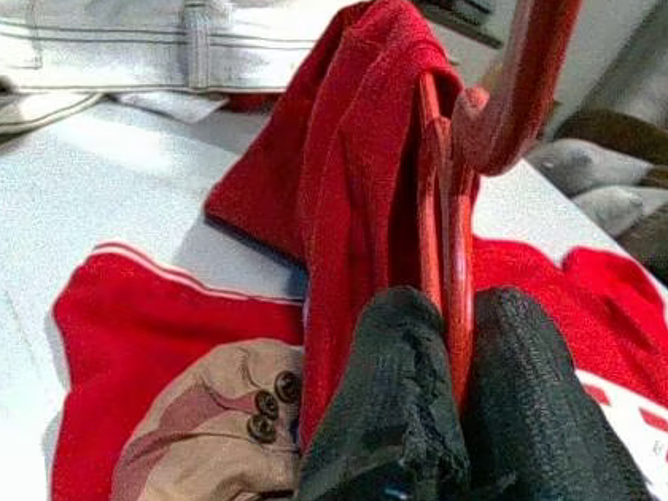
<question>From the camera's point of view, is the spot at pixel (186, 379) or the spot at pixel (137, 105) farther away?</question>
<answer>spot at pixel (137, 105)</answer>
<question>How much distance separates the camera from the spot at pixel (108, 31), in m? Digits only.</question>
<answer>0.405</answer>
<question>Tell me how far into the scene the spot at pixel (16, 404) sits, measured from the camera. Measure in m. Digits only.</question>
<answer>0.227</answer>
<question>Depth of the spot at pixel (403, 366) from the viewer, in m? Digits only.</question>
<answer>0.069</answer>
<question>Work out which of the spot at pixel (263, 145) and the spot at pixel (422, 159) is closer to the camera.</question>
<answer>spot at pixel (422, 159)</answer>
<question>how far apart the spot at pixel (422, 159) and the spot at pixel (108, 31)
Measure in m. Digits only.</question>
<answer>0.333</answer>
